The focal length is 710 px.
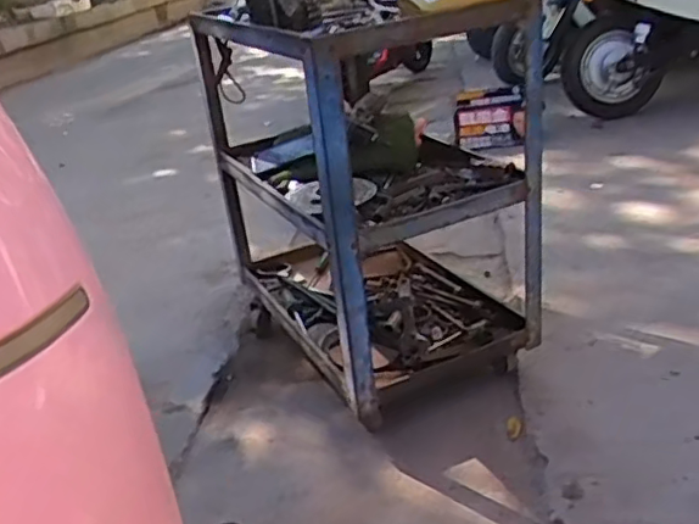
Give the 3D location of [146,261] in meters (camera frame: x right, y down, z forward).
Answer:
(-0.562, -0.002, 1.951)

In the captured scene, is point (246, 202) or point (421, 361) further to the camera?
point (246, 202)

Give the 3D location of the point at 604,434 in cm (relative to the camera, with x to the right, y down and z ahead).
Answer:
(41.5, 28.1, 117.9)

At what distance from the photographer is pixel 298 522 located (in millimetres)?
1126

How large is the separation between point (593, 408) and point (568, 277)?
0.486 metres

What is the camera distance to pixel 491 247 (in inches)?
76.86

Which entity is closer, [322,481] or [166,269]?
[322,481]

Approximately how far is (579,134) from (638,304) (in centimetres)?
135.5

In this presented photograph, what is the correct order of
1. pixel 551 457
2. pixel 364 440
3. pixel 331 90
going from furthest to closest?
pixel 364 440 → pixel 551 457 → pixel 331 90

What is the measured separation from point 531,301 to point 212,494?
65.8 centimetres

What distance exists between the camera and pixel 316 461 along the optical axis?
1.243 metres

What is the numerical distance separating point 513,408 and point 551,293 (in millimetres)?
420

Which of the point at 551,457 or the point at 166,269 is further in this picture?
the point at 166,269

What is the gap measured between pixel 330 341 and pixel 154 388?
402 mm

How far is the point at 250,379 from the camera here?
1479 millimetres

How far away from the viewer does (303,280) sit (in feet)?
5.407

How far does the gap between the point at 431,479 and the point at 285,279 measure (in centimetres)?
63.2

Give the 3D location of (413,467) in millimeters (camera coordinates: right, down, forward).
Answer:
(105, 339, 1184)

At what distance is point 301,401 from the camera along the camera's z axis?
1.384 meters

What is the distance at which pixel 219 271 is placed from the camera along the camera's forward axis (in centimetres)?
197.0

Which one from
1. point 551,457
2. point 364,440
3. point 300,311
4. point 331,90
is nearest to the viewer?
point 331,90

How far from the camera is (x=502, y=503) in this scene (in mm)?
1089

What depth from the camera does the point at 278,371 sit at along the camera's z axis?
1.495m
